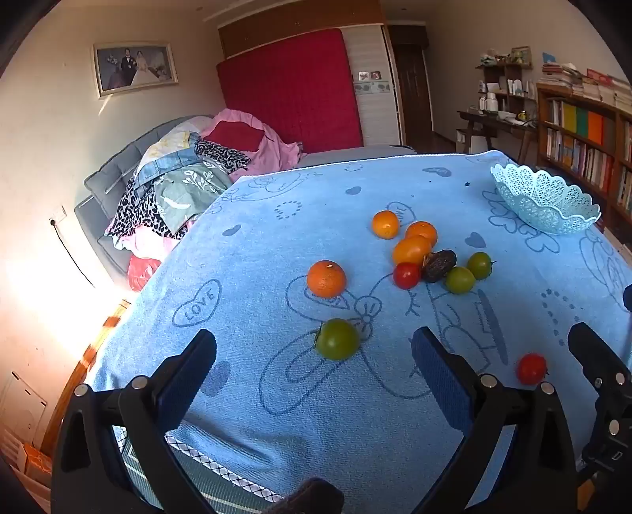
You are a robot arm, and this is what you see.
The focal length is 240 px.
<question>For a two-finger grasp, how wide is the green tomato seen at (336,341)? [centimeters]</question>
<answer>3.3 cm</answer>
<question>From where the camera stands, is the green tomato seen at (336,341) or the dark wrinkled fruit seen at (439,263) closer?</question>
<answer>the green tomato</answer>
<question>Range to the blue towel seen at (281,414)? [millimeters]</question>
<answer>155 mm</answer>
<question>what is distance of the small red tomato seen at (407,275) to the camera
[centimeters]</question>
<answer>22.4 cm</answer>
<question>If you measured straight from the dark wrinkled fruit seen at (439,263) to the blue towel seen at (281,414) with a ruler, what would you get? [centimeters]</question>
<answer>19.3 cm</answer>
